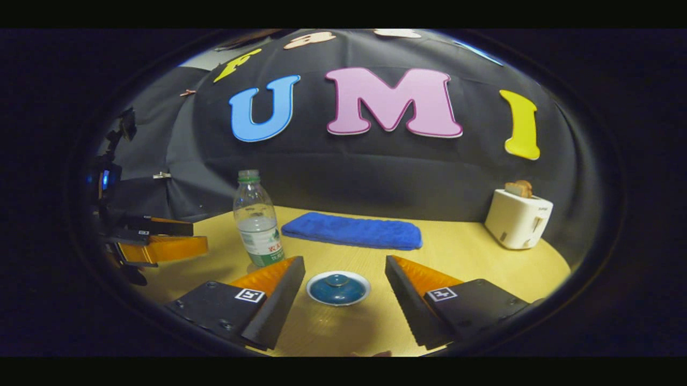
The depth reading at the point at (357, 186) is 48.5 centimeters.
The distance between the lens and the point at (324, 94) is 36.1 centimeters.
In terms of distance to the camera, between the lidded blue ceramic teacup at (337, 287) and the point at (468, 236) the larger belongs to the point at (468, 236).
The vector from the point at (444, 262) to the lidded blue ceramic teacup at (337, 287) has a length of 23.2 centimeters.
